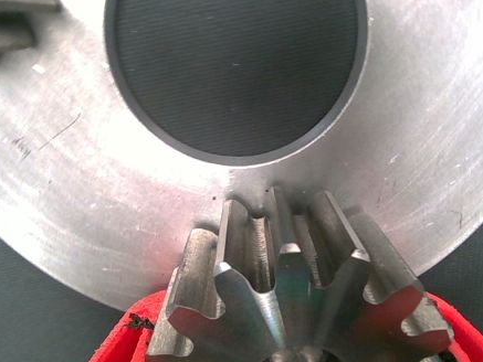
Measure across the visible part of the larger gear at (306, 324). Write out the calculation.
Actual size ≈ 4.8 cm
Edges: (157, 324), (447, 324)
Size in pixels = 447 - 157 = 290 px
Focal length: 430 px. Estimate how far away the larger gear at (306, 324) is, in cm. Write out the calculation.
Depth = focal length * actual size / size in pixels = 430 * 4.8 / 290 = 7.1 cm
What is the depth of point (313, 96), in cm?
9.3
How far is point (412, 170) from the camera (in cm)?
9.4
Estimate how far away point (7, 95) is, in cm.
8.5
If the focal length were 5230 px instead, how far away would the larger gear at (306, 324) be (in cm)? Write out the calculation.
Depth = focal length * actual size / size in pixels = 5230 * 4.8 / 290 = 86.6 cm
